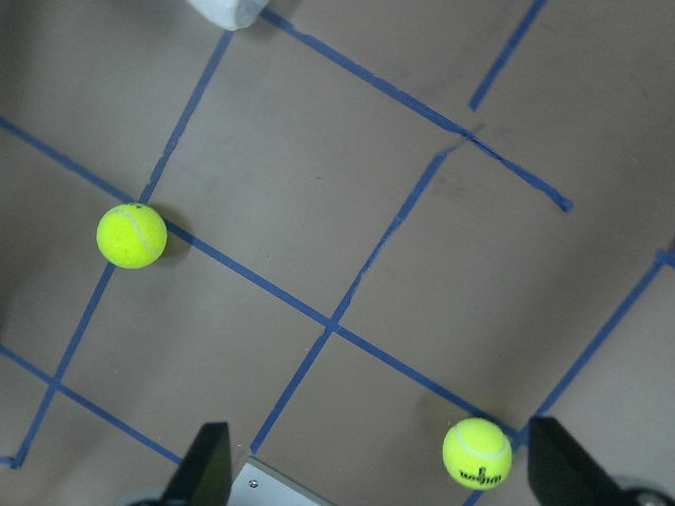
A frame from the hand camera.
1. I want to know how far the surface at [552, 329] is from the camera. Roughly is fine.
about 50 cm
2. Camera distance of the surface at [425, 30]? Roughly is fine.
about 46 cm
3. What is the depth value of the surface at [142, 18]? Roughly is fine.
about 49 cm
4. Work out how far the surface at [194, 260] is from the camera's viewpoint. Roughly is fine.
about 53 cm
